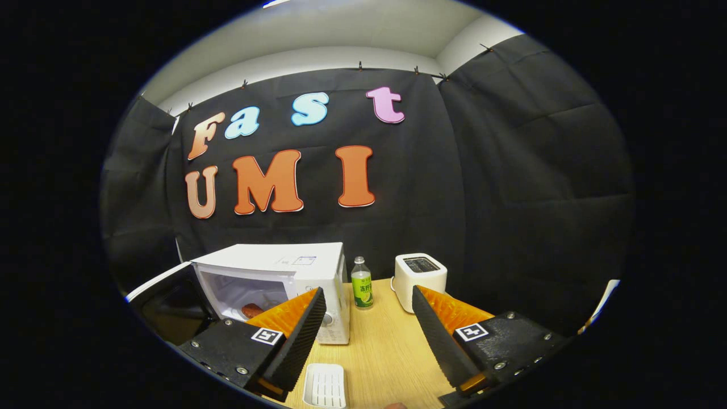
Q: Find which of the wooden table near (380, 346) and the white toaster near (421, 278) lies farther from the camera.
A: the white toaster
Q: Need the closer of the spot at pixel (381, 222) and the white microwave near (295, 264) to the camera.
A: the white microwave near (295, 264)
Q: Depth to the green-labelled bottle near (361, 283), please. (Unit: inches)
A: 18.6 inches
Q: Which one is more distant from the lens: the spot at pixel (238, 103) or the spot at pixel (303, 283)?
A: the spot at pixel (238, 103)
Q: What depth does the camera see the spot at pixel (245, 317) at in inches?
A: 13.3 inches
